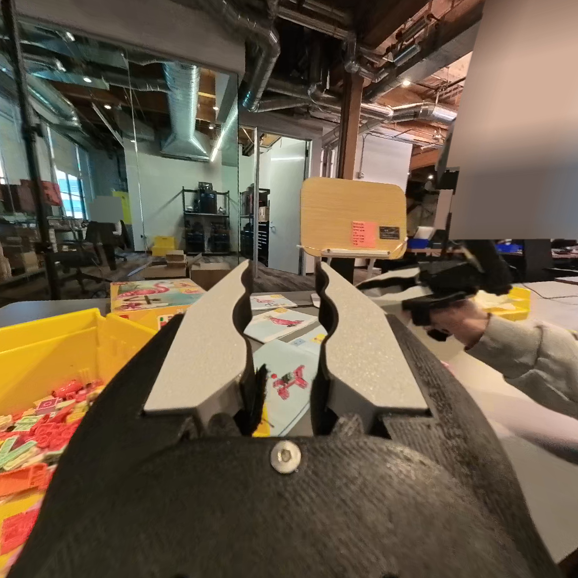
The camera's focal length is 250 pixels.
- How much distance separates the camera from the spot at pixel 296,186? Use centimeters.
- 461.9 cm
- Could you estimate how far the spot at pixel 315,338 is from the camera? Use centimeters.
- 51.8 cm
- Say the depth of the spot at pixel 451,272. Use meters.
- 0.333 m
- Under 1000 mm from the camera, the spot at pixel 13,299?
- No
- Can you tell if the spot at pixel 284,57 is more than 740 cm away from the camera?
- No
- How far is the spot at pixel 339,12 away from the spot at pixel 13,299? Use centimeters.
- 449.8 cm
